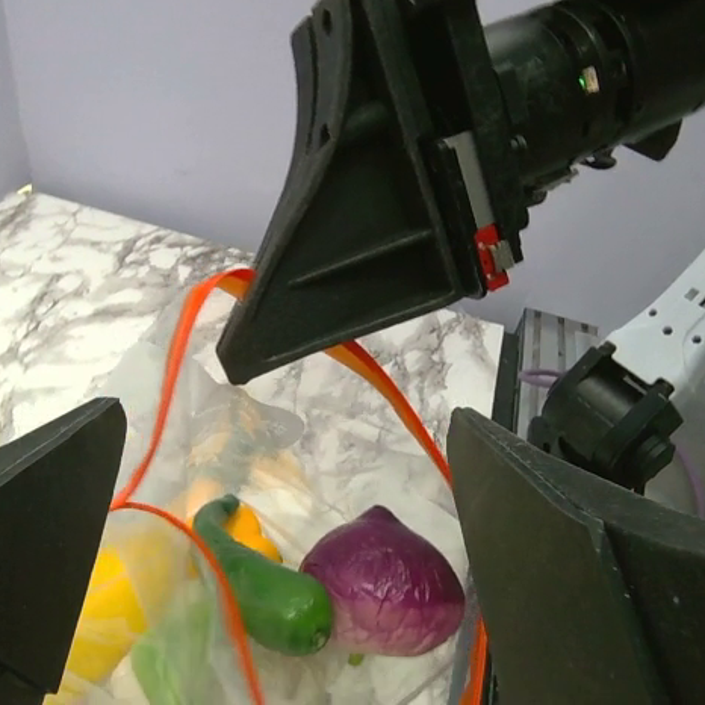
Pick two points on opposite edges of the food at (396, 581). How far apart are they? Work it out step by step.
Physical size ≈ 5.0 cm
Opposite edges: (336, 617), (440, 555)
Size in the image = sqrt((440 - 336)^2 + (617 - 555)^2) = 121 px
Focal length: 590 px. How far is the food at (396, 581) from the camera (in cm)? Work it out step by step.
Distance = focal length * physical size / size in the image = 590 * 5.0 / 121 = 24.4 cm
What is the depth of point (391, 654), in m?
0.248
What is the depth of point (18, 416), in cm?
51.7
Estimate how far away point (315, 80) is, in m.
0.187
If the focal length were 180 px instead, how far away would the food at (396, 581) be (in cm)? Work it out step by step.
Distance = focal length * physical size / size in the image = 180 * 5.0 / 121 = 7.4 cm
